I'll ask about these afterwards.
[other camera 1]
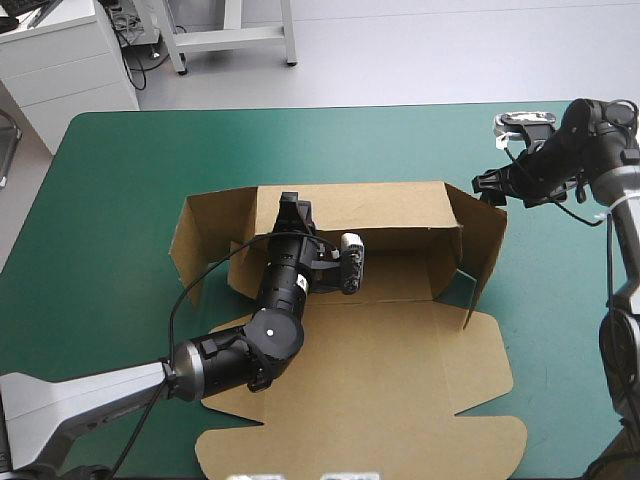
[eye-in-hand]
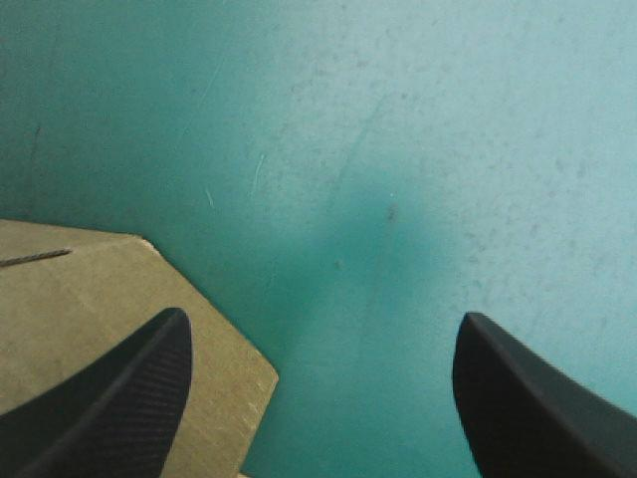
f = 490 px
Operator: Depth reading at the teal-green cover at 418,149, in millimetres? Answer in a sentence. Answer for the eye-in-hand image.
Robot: Seen from the camera, the teal-green cover at 418,149 lies at a depth of 241 millimetres.
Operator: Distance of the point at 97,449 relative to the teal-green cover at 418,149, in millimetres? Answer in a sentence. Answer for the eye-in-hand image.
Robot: A straight line from the teal-green cover at 418,149 to the point at 97,449 would be 197 millimetres long.
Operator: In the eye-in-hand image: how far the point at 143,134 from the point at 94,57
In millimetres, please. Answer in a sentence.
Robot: Taking depth into account, the point at 143,134 and the point at 94,57 are 47 millimetres apart.
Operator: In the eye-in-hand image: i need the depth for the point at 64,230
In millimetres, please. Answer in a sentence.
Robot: The range from the camera to the point at 64,230 is 249 millimetres.
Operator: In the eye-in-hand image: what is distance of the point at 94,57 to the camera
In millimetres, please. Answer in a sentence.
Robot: The range from the camera to the point at 94,57 is 256 millimetres.
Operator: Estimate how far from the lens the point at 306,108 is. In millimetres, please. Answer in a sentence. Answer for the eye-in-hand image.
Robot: The distance from the camera to the point at 306,108 is 246 millimetres.
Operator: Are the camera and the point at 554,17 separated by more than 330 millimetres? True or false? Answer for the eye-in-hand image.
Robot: False
